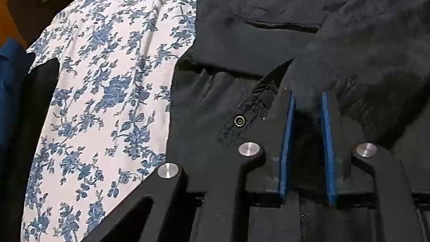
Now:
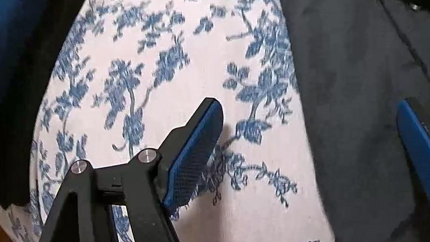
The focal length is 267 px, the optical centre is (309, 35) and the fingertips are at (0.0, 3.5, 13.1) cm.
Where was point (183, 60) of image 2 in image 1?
[103, 216]
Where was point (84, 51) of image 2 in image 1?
[43, 186]
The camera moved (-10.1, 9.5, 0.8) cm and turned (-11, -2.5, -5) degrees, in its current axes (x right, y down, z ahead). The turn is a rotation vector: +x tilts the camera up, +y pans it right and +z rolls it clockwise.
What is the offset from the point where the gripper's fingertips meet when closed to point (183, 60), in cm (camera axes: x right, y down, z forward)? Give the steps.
In image 1: (103, 216)
Lens distortion: too large to triangulate
Depth ≈ 16.5 cm
Right of the camera ≈ -8.4 cm
Down from the camera ≈ 1.7 cm
From the fingertips = (right, down, depth) - fingertips = (-8.4, 1.7, 16.5) - (0.0, 3.5, 13.1) = (-8.4, -1.8, 3.4) cm
If I closed now, would that point be between the fingertips? no
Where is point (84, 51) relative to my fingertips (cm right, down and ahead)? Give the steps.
In image 1: (43, 186)
Lens distortion: too large to triangulate
Depth ≈ 16.7 cm
Right of the camera ≈ -19.2 cm
Down from the camera ≈ 1.3 cm
From the fingertips = (right, down, depth) - fingertips = (-19.2, 1.3, 16.7) - (0.0, 3.5, 13.1) = (-19.2, -2.2, 3.6) cm
If I closed now, would that point be between the fingertips? no
